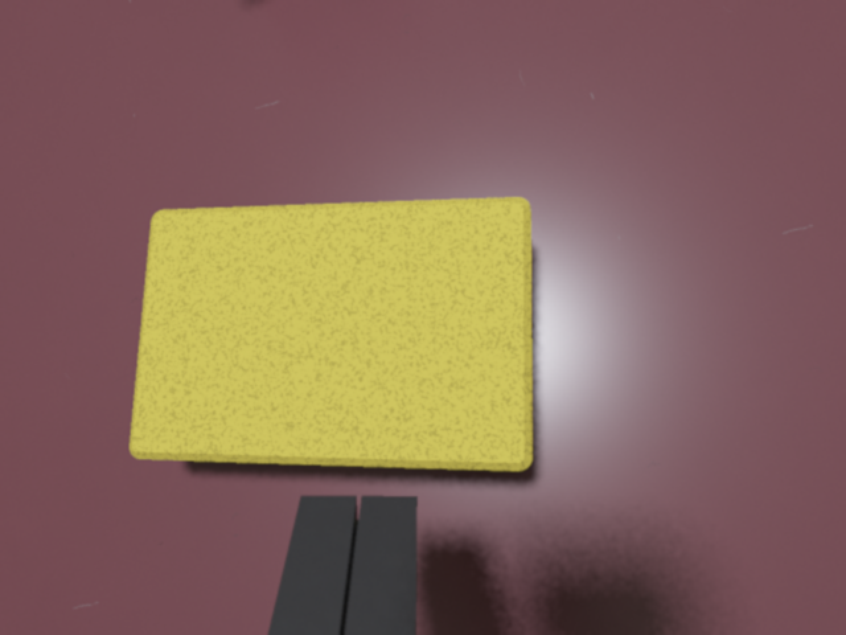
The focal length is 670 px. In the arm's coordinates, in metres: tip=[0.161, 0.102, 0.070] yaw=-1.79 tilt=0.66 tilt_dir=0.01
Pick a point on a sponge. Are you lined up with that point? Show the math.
Sponge: pixel (339, 335)
Spot straight below the gripper: (436, 488)
Offset right in the picture ≈ -0.022 m
Offset up in the picture ≈ 0.042 m
Picture right, in the arm's axes = (cos(yaw), sin(yaw)) = (cos(-1.79), sin(-1.79)) = (-0.217, -0.976)
Picture up, in the arm's axes = (-sin(yaw), cos(yaw)) = (0.976, -0.217)
Move = offset right × picture right + offset up × picture up = -0.022 × (-0.217, -0.976) + 0.042 × (0.976, -0.217) = (0.046, 0.012) m
New position = tip + move = (0.161, 0.102) + (0.046, 0.012) = (0.207, 0.114) m
Distance to move = √(0.046² + 0.012²) = 0.048 m
Lined up (within 0.02 m)? 0.048 ≥ 0.02, so no
